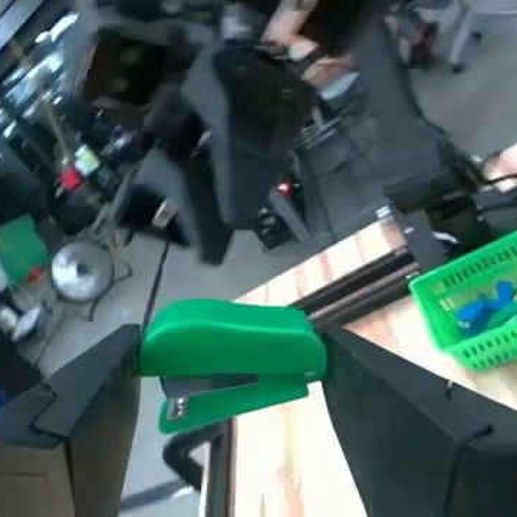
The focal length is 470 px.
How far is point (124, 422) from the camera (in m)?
0.09
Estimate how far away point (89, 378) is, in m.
0.08
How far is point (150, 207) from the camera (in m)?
0.28
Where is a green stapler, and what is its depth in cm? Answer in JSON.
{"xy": [236, 354], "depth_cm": 9.2}
